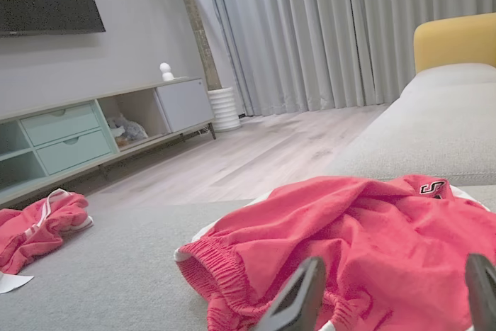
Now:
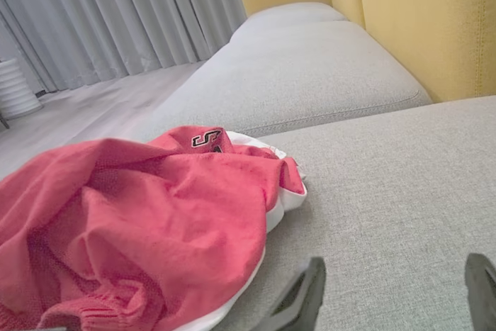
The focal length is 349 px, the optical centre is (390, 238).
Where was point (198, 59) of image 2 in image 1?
[365, 104]
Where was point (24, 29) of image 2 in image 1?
[242, 65]
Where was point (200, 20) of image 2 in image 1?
[374, 72]
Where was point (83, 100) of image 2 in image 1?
[271, 126]
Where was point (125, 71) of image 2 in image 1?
[306, 107]
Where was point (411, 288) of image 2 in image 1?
out of view
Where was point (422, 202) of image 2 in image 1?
out of view
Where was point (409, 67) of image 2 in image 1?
out of view
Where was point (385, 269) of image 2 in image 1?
out of view
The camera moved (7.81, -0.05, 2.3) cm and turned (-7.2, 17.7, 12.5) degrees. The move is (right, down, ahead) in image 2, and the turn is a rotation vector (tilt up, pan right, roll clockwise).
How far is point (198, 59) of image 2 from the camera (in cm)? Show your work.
In image 1: (365, 104)
Lens distortion: small
With the camera's turn undone = (365, 104) rotated by (7.2, -17.7, -12.5) degrees = (206, 59)
Shift in x = 206 − 198 = 8 px, too small to triangulate
Depth ≈ 314.8 cm
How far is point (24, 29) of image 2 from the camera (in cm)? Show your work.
In image 1: (242, 65)
Lens distortion: too large to triangulate
Depth ≈ 271.3 cm
